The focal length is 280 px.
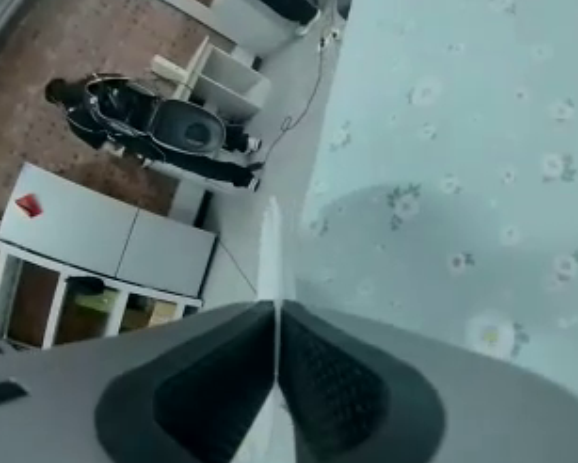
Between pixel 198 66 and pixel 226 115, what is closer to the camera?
pixel 198 66

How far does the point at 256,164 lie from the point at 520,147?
2.075 meters

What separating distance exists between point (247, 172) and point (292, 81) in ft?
2.768

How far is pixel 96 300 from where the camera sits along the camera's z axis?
6.286 ft

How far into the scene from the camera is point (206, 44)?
2.010 m

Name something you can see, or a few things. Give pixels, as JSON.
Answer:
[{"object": "knife", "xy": [270, 245]}]

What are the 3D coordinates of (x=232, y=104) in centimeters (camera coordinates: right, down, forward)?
(-52.0, -114.6, 236.9)

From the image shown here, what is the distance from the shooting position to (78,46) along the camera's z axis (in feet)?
6.047

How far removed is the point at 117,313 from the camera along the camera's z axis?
1895 mm

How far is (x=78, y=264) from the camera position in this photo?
65.57 inches

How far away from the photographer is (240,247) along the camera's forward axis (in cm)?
199.6

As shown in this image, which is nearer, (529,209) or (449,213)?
(529,209)

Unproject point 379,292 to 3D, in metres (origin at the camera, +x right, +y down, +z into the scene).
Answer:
(0.053, 0.037, 0.168)

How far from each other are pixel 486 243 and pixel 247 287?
5.679ft

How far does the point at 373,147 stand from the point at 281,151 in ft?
5.869

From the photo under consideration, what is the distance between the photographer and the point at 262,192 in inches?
76.95

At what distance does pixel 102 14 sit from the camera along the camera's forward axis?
188.8cm

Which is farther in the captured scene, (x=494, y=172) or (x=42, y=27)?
(x=42, y=27)
